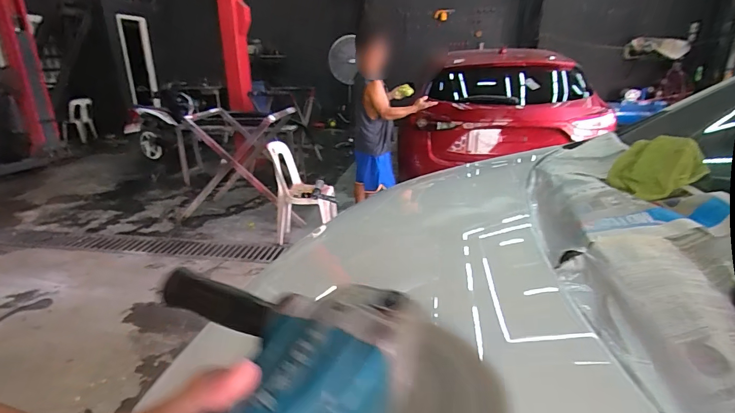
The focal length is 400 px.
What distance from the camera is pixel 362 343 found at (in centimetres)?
23.7

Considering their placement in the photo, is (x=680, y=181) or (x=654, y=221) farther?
(x=680, y=181)

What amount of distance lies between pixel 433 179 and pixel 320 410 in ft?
4.086

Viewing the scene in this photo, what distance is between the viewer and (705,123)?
3.675 ft

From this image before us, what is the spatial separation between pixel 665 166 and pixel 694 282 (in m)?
0.294

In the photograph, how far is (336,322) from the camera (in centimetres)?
24.6

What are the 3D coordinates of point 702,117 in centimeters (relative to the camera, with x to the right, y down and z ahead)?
(94.0, -24.8, 112.9)

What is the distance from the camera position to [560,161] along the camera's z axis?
99.3 centimetres

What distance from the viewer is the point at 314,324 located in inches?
9.68

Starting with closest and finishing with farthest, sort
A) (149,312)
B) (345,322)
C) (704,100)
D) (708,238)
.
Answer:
1. (345,322)
2. (708,238)
3. (704,100)
4. (149,312)

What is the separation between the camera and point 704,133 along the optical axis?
3.641ft

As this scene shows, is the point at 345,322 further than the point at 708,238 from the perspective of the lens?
No

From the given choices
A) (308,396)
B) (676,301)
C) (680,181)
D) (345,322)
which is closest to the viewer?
(308,396)

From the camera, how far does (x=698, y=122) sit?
44.51 inches

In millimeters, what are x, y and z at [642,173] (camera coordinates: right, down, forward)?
(440, -53, 644)

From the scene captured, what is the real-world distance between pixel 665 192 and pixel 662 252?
0.197m

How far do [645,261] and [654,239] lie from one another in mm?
57

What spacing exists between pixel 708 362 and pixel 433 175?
1.083 metres

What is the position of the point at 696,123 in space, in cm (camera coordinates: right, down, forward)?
(92.3, -23.4, 113.1)

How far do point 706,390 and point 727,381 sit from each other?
16 mm

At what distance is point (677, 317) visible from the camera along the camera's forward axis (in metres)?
0.365

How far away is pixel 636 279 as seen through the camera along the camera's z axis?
0.421 metres

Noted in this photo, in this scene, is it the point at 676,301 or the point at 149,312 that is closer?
the point at 676,301
